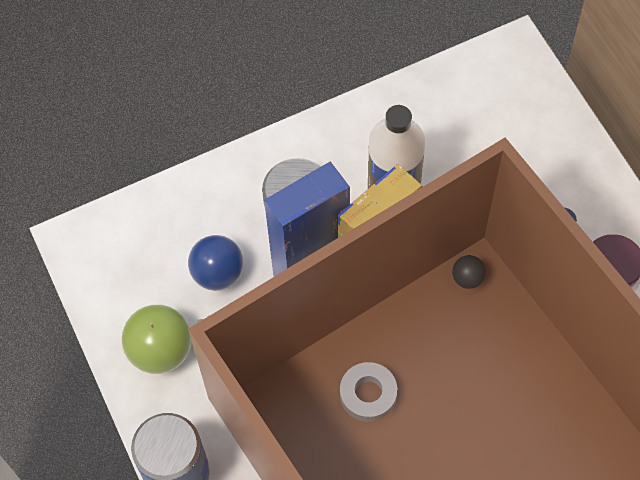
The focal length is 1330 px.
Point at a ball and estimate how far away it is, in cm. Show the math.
Position in the image: (215, 262)
Edges: (188, 263), (243, 263)
Size in the image = 243 - 188 = 55 px
True size ≈ 6.5 cm
Depth = focal length * true size / size in the image = 1330 * 6.5 / 55 = 157.2 cm
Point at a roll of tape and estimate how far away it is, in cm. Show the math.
Position in the image: (375, 377)
Edges: (368, 362), (368, 421)
Size in the image = 421 - 362 = 59 px
True size ≈ 6.9 cm
Depth = focal length * true size / size in the image = 1330 * 6.9 / 59 = 155.5 cm
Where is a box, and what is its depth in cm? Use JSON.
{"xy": [305, 216], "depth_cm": 143.0}
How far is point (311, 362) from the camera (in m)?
1.563
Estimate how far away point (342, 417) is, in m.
1.533
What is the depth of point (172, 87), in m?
2.771
